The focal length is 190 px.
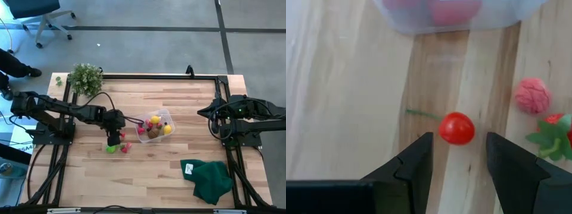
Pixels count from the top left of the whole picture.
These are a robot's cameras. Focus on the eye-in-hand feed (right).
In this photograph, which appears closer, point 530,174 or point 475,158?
point 530,174

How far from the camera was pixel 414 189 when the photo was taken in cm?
6.2

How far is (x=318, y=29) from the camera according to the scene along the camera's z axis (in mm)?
154

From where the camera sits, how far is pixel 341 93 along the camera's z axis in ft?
0.495

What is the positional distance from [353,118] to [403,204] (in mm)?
112

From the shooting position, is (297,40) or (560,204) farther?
(297,40)

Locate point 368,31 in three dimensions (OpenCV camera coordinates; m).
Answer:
(-0.047, -0.059, 0.155)

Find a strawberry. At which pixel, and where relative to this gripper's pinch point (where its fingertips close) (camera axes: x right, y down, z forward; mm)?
[564,134], offset (73, -2, 16)

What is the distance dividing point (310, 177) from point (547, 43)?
217 millimetres

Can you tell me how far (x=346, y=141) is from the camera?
0.486ft

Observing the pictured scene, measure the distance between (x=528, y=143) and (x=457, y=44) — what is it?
0.323ft

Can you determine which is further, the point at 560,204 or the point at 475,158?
the point at 475,158

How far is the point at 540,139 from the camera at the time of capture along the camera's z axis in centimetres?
13.5

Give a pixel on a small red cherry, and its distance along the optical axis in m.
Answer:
(456, 128), 0.132 m

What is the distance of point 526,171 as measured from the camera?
0.206 ft

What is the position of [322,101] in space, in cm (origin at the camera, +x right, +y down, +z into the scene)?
(-7.9, -0.4, 15.0)

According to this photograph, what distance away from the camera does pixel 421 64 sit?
154 mm

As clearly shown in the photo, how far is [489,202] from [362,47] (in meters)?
0.156

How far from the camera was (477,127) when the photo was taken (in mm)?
150
